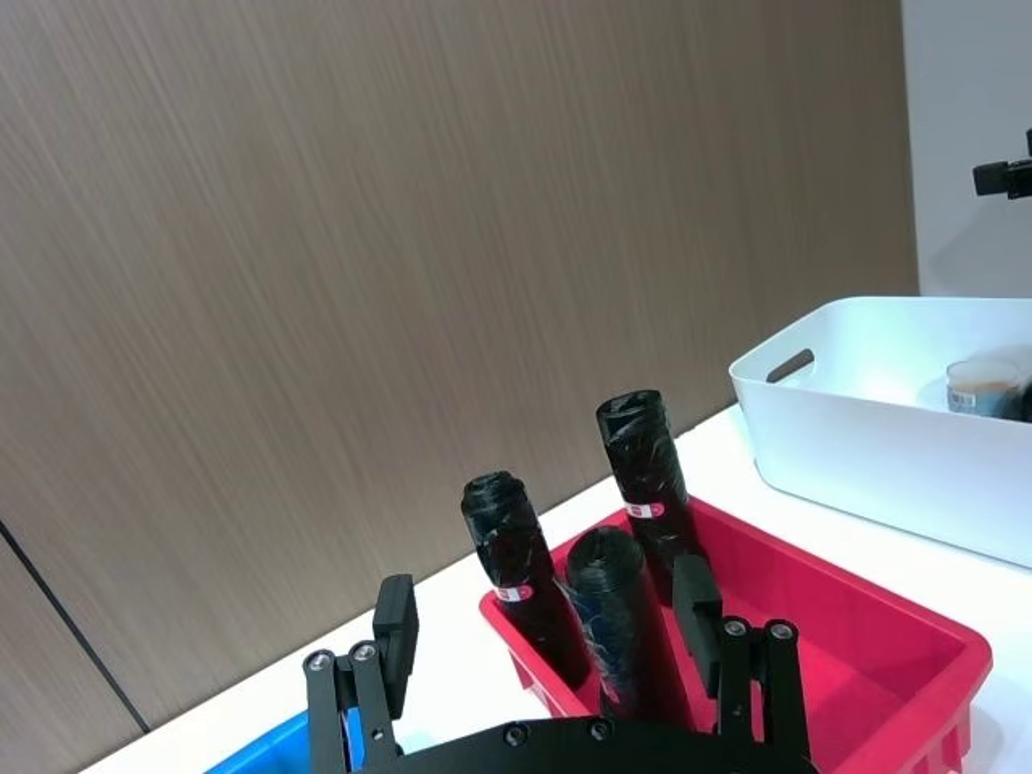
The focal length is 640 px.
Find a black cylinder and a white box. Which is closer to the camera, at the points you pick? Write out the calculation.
Black cylinder: at (500, 515), depth ≈ 38.3 cm
White box: at (855, 434), depth ≈ 46.5 cm
Compare the depths: 38.3 < 46.5
Closer to the camera: black cylinder
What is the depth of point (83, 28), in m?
0.42
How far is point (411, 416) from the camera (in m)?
0.57
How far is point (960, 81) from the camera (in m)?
0.72
